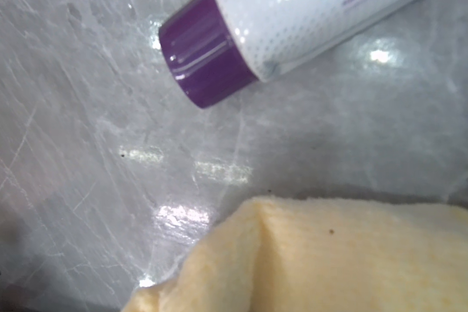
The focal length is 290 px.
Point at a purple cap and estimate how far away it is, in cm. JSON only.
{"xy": [207, 66], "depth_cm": 7.7}
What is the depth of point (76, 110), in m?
0.129
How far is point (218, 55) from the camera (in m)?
0.075
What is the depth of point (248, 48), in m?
0.073
